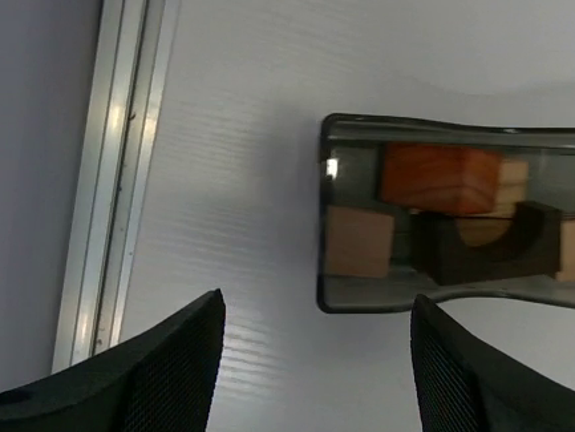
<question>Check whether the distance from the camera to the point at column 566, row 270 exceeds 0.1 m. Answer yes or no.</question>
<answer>yes</answer>
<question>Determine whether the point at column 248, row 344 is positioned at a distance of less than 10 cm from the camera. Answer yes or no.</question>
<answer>no</answer>
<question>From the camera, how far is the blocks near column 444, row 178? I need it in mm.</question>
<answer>224 mm</answer>
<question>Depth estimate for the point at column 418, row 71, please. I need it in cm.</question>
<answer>25.9 cm</answer>
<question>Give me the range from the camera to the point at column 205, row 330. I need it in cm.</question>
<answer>12.6 cm</answer>
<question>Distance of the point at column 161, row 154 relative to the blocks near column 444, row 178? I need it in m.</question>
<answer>0.137 m</answer>
